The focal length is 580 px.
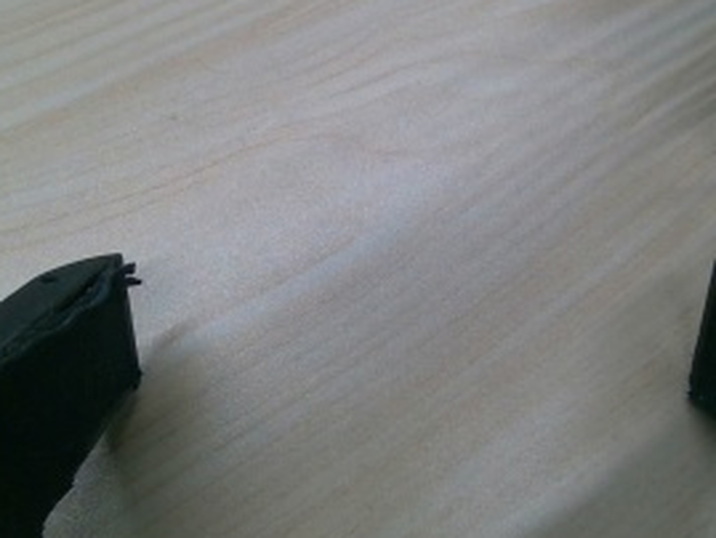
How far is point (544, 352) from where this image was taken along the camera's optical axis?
0.10 m

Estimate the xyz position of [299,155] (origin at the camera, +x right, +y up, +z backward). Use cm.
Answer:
(-1.2, 2.4, -12.0)

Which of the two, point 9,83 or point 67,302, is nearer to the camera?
point 67,302

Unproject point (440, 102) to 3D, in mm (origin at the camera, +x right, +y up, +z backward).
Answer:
(18, 36, -125)

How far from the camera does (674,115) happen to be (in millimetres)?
123

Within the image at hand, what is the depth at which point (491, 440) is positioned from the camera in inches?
3.88

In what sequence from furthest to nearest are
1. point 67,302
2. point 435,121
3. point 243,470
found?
point 435,121, point 243,470, point 67,302

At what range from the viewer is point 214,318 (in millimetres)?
107

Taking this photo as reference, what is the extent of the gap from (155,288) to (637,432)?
0.09 m

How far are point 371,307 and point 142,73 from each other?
0.246 feet

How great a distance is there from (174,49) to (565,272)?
9.9 cm

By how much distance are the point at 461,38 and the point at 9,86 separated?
0.336 feet

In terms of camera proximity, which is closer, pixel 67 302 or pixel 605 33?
pixel 67 302

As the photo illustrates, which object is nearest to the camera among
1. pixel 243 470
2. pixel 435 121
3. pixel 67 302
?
pixel 67 302

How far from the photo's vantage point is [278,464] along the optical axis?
9.7 centimetres

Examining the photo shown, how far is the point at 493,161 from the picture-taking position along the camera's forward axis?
0.12 metres

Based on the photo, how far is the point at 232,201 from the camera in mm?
116

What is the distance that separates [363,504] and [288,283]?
4.1 centimetres

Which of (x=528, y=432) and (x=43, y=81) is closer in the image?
(x=528, y=432)

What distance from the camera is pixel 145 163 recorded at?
0.12 m

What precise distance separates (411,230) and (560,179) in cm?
3.3

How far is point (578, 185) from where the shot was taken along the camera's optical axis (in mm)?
117

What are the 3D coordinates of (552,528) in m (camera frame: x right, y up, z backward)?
(0.031, -0.042, -0.094)
